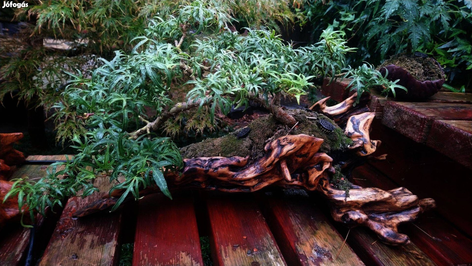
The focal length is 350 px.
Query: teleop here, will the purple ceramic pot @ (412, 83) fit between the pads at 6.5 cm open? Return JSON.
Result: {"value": false}
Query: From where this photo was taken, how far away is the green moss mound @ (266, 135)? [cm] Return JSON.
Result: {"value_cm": 71.6}
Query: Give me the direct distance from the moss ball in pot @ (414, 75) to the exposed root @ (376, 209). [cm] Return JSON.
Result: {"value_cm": 34.1}
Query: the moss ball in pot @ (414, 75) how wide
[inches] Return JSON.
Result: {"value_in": 6.0}
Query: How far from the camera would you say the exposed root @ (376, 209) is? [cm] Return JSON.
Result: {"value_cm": 67.0}
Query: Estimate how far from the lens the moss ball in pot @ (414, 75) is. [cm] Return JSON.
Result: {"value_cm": 80.6}
